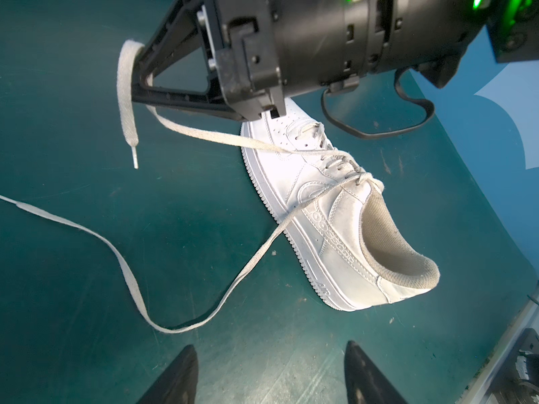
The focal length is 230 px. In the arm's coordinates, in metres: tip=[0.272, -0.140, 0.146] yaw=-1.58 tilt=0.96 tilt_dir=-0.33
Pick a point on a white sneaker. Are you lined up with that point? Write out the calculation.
White sneaker: at (362, 267)
Where the gripper would land if it went straight down: (206, 342)
Gap right in the image ≈ 0.123 m
Gap up in the image ≈ 0.057 m
Image right, in the arm's axes = (cos(yaw), sin(yaw)) = (cos(-1.58), sin(-1.58)) = (-0.009, -1.000)
Image up, in the arm's axes = (-sin(yaw), cos(yaw)) = (1.000, -0.009)
Move = gap right × image right + gap up × image up = 0.123 × (-0.009, -1.000) + 0.057 × (1.000, -0.009) = (0.056, -0.124) m
Target = tip + move = (0.272, -0.140) + (0.056, -0.124) = (0.328, -0.264) m
Distance to move = √(0.056² + (-0.124)²) = 0.136 m
Lined up (within 0.02 m)? 0.136 ≥ 0.02, so no
